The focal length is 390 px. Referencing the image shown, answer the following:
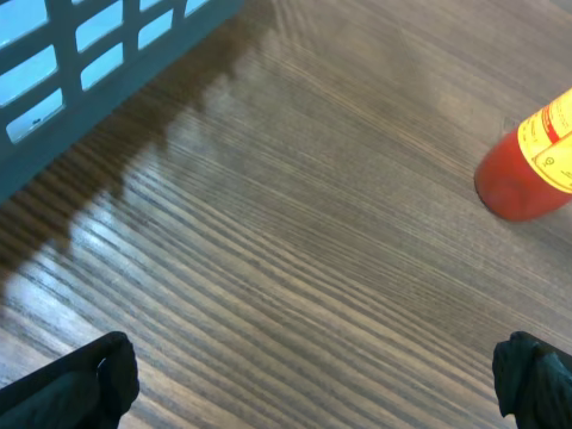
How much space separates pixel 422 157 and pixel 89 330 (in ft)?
0.758

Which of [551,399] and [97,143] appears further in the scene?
[97,143]

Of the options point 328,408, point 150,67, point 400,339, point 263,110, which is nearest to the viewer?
point 328,408

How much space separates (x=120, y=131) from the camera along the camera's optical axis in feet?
0.744

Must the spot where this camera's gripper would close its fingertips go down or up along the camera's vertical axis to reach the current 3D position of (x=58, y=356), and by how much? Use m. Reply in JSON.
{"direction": "down", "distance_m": 0.025}

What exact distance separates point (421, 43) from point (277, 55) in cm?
15.0

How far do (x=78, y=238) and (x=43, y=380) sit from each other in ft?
0.444

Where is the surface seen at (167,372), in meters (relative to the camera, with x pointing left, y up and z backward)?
(0.052, -0.070, -0.175)

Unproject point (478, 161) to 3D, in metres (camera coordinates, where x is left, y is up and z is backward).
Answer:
(-0.152, 0.042, -0.292)

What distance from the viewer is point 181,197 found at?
21.7 cm

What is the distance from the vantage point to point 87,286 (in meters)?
0.185

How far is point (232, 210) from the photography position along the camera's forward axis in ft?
0.723

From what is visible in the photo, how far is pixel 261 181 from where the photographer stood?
9.19 inches

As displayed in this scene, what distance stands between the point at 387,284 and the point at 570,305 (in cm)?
14.1

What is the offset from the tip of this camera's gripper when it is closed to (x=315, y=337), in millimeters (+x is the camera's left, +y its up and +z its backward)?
(-7, -29, -103)

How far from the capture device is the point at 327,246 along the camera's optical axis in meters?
0.224

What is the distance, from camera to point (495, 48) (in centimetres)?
38.1

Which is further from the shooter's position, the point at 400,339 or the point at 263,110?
the point at 263,110

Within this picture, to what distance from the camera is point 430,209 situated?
25.7 cm

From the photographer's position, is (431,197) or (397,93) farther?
(397,93)

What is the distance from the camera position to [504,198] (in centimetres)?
25.4

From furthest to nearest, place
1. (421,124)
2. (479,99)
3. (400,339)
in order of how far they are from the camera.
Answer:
(479,99)
(421,124)
(400,339)

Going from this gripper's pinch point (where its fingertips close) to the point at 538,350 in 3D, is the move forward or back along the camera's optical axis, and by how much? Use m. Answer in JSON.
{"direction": "back", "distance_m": 0.017}

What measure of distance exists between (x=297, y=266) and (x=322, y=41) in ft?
0.642

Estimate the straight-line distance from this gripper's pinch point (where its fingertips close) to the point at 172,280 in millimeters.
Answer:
118

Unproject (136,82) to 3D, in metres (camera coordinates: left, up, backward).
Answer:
(0.086, 0.076, -0.232)

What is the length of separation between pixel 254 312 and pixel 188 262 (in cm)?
4.2
